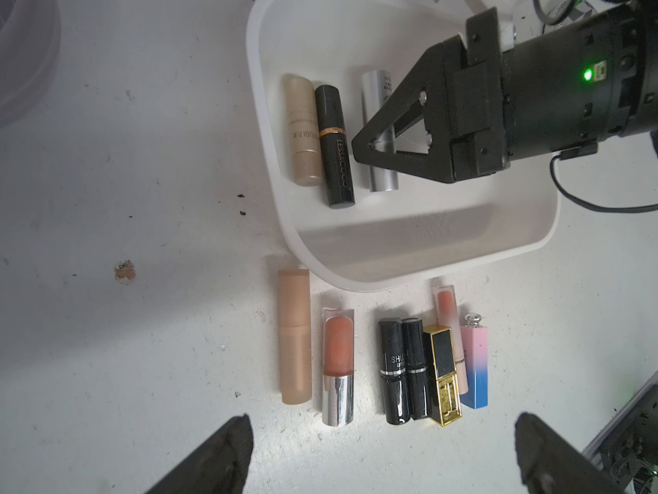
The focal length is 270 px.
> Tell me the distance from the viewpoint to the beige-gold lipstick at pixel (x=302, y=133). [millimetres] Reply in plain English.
Looking through the camera, the beige-gold lipstick at pixel (x=302, y=133) is about 204 millimetres away.
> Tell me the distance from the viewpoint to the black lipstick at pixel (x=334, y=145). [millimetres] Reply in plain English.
Looking through the camera, the black lipstick at pixel (x=334, y=145) is about 207 millimetres away.
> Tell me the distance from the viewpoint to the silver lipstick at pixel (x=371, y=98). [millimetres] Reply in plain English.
Looking through the camera, the silver lipstick at pixel (x=371, y=98) is about 220 millimetres away.
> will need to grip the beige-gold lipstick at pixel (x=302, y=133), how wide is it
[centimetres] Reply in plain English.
The width of the beige-gold lipstick at pixel (x=302, y=133) is 2.3 centimetres.
